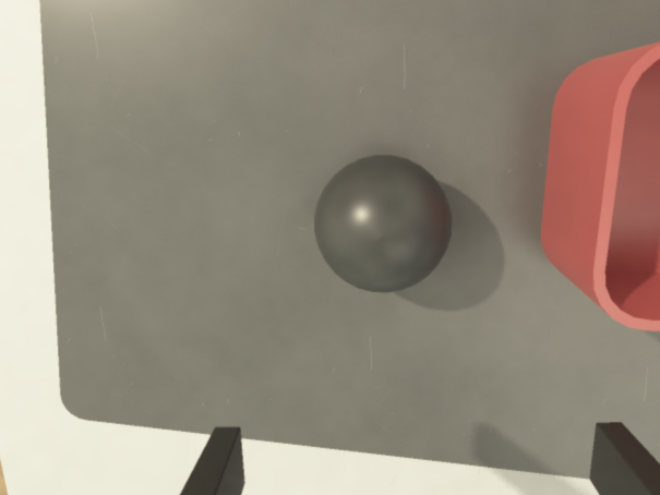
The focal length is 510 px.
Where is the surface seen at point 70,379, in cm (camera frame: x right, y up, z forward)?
(-16.1, -8.2, 32.7)

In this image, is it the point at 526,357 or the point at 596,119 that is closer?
the point at 596,119

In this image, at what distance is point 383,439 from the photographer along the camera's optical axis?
0.317 meters

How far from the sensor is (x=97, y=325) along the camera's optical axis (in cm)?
31.6

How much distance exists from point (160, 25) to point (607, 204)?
23.1 centimetres

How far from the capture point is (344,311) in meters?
0.298

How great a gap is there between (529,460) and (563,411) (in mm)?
39

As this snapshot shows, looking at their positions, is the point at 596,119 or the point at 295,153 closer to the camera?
the point at 596,119

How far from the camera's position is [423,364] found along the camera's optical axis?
0.990 feet

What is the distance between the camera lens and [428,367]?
0.990 feet

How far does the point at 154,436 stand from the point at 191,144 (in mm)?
187

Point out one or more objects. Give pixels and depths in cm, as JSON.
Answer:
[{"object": "ball", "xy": [383, 224], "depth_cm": 21.6}]

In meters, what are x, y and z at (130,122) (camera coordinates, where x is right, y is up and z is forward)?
(-0.107, 0.068, 0.283)

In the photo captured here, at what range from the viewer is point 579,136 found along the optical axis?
0.729 ft

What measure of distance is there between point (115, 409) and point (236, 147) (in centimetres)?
18.4

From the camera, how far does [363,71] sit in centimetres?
26.4

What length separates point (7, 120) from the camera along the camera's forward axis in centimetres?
29.0
